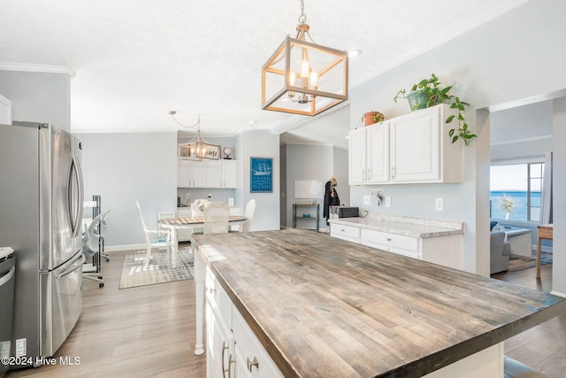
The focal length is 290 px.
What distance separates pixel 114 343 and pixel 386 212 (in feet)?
9.61

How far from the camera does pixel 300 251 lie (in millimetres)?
1630

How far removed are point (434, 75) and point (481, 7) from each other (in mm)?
566

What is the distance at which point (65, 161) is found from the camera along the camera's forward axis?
90.7 inches

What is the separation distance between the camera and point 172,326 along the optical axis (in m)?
2.64

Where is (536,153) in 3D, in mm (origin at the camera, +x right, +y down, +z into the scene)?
(5580, -779, 6426)

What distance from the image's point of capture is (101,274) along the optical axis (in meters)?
4.18

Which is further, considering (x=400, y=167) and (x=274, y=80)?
(x=274, y=80)

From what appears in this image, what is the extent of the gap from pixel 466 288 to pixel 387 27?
219 cm

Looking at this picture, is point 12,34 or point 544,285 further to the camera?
point 544,285

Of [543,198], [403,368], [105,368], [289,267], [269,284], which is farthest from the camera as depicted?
[543,198]

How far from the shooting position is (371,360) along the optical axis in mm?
595

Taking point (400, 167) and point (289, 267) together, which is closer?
point (289, 267)

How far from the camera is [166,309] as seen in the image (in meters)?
3.01

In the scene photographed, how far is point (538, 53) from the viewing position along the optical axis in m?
2.07

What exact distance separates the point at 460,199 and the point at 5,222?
3552 millimetres

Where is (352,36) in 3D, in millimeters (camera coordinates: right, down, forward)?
(608, -1332, 2555)

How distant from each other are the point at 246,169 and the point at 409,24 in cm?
473

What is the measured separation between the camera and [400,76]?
10.3 feet

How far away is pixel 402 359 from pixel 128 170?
6385 mm

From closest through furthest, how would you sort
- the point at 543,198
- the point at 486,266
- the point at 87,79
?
the point at 486,266
the point at 87,79
the point at 543,198

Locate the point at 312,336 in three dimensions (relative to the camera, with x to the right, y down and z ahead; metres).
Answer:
(0.07, 0.35, 0.69)

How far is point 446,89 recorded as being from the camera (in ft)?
8.23
